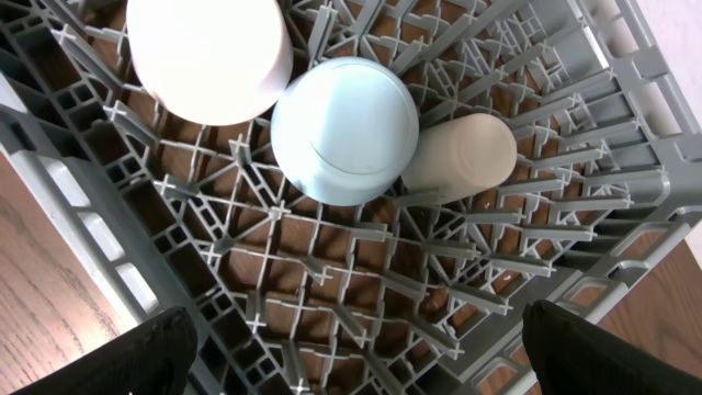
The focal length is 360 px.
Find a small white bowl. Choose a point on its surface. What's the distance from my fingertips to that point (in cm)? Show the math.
Where the fingertips would meet: at (349, 324), depth: about 9.5 cm
Small white bowl: at (344, 126), depth: about 25.3 cm
Forward = object depth - fingertip depth = 25.3 - 9.5 = 15.8 cm
Right of the fingertips: about -0.5 cm
Down from the fingertips: about -8.4 cm
Distance = sqrt(forward^2 + right^2 + down^2) = sqrt(15.8^2 + (-0.5)^2 + (-8.4)^2) = 17.9 cm
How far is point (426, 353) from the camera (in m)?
0.351
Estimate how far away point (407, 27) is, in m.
0.369
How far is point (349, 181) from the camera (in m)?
0.254
